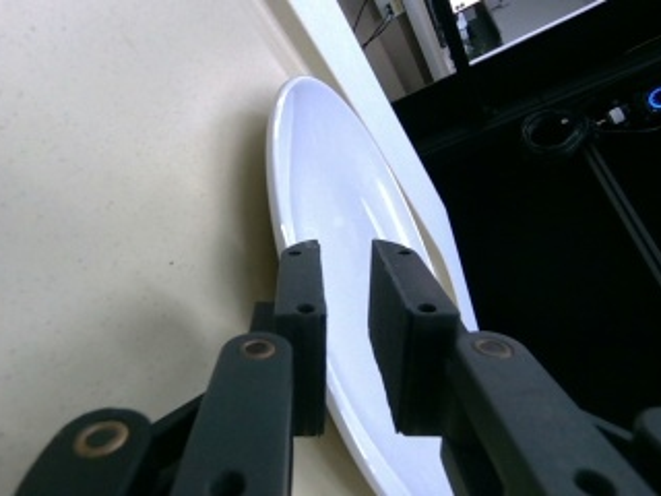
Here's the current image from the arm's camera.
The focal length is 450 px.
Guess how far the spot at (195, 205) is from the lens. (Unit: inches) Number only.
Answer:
5.1
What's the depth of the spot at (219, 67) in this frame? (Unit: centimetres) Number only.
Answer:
17.4
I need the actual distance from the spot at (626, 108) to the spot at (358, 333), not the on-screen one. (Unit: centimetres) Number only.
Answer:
142.3
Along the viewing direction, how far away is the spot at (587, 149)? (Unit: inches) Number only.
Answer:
52.0
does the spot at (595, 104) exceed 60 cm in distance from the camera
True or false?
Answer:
True
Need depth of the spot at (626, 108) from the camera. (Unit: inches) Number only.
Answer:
50.9
